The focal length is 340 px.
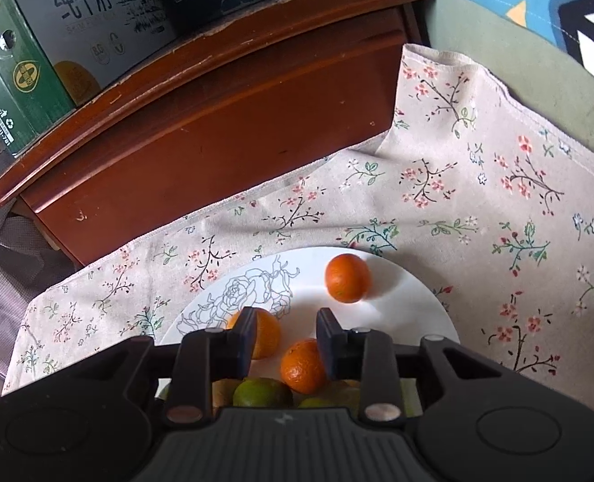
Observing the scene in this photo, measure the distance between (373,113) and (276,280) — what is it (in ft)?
0.56

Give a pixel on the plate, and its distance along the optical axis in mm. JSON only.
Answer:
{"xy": [401, 294], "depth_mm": 192}

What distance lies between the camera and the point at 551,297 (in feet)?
0.52

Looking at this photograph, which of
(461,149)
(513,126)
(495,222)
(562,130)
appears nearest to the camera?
(562,130)

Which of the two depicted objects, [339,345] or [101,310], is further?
[101,310]

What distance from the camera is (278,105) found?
26.6cm

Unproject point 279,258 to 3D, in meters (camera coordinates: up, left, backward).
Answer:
(-0.013, 0.013, -0.244)

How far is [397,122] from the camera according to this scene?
0.902 feet

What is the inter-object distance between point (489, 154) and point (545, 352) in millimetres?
136

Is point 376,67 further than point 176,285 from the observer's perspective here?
No

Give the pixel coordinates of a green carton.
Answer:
(17, 41)

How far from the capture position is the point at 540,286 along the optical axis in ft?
0.54

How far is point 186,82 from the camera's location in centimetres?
22.6

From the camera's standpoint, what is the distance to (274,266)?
242mm

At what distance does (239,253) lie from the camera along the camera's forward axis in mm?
271

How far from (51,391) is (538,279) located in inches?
9.14

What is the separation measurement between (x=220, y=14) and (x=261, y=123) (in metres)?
0.26

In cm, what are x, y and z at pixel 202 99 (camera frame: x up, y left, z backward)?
(11.6, 7.6, -25.0)

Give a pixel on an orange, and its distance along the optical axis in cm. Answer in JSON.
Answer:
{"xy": [347, 278], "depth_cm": 19.0}

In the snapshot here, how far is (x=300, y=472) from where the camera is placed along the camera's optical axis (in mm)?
43
